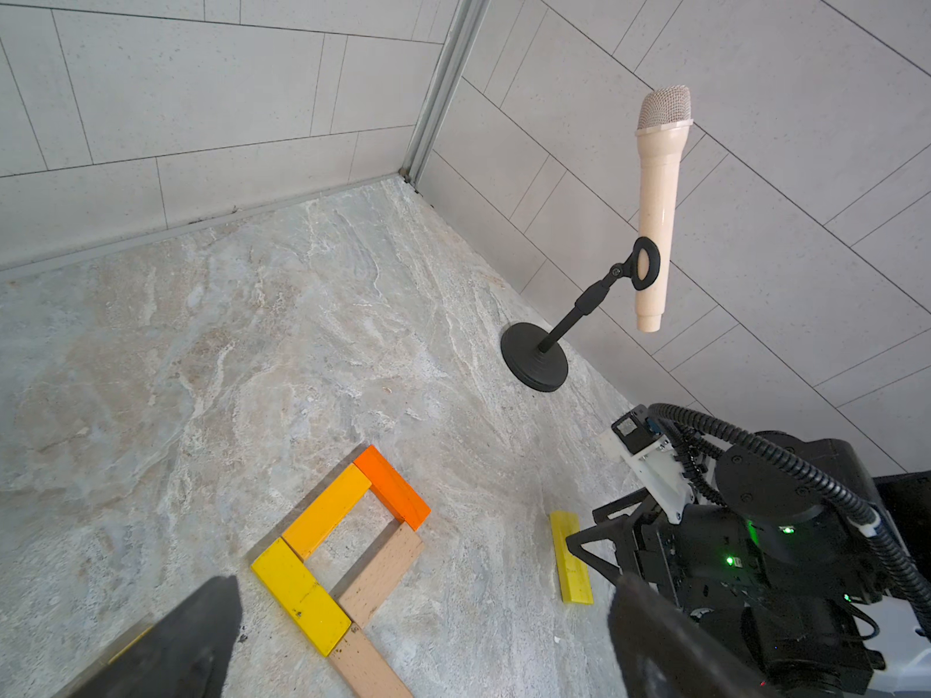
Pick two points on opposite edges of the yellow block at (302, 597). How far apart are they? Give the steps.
True span: about 8.9 cm
Edges: (264, 551), (339, 640)
Span in the image = sqrt((339 - 264)^2 + (640 - 551)^2) = 116 px
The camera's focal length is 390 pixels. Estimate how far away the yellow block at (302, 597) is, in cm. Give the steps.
Distance = focal length * true span / span in the image = 390 * 8.9 / 116 = 29.9 cm
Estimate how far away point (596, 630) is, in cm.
41.0
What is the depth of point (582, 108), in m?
0.567
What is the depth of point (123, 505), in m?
0.310
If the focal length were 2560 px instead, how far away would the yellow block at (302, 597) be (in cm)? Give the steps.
Distance = focal length * true span / span in the image = 2560 * 8.9 / 116 = 196.4 cm
